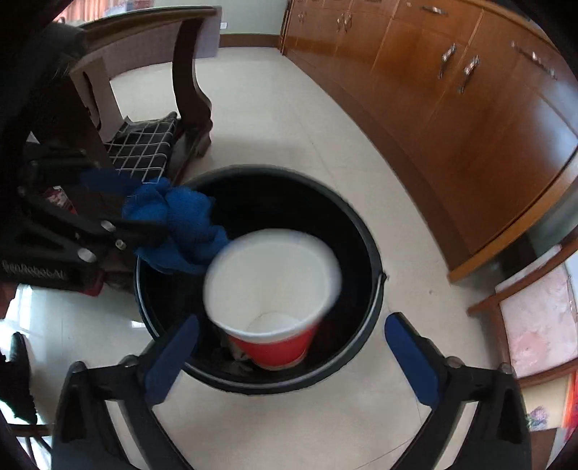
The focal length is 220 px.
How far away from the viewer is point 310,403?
0.336 metres

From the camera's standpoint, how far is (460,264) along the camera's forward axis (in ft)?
1.615

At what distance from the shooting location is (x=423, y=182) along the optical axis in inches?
22.98

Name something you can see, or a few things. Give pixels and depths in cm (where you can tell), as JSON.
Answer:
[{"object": "red paper cup", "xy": [271, 289]}, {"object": "black bin", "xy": [365, 231], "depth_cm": 22.9}]

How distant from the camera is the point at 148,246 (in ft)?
0.385

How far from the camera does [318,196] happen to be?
256 mm

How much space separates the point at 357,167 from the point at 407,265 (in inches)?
14.40

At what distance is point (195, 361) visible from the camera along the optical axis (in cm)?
14.6

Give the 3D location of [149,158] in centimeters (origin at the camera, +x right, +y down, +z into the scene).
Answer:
(-32.4, -20.7, 40.2)

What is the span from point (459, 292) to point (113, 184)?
76.8 centimetres

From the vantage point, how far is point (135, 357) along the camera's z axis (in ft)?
0.204

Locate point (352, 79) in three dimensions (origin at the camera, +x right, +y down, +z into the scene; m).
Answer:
(0.282, -0.786, 0.777)

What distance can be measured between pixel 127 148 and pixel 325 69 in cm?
114.2

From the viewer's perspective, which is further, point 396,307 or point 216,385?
point 396,307

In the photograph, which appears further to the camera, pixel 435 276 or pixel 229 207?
pixel 435 276

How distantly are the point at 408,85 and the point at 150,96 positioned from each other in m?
1.220

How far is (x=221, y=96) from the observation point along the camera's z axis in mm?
852

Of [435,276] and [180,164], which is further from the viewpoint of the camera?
[435,276]
